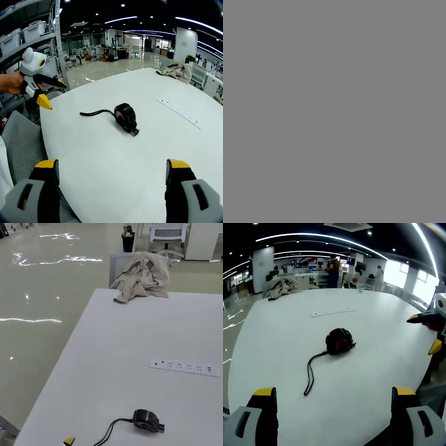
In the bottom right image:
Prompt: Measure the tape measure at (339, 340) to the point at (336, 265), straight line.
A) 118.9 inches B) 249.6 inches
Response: A) 118.9 inches

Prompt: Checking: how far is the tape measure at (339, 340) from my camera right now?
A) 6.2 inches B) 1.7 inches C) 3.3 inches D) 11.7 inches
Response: D) 11.7 inches

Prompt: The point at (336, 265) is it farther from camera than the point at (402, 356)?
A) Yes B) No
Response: A) Yes

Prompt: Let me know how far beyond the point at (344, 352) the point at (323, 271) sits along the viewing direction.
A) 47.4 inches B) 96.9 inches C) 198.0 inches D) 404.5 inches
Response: B) 96.9 inches

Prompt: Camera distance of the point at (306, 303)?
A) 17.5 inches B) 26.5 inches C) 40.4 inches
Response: B) 26.5 inches

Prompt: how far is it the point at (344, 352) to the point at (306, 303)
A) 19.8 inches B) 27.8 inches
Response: A) 19.8 inches

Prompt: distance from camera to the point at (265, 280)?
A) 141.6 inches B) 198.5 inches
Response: A) 141.6 inches

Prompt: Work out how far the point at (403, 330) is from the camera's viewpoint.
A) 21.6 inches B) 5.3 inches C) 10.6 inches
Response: A) 21.6 inches

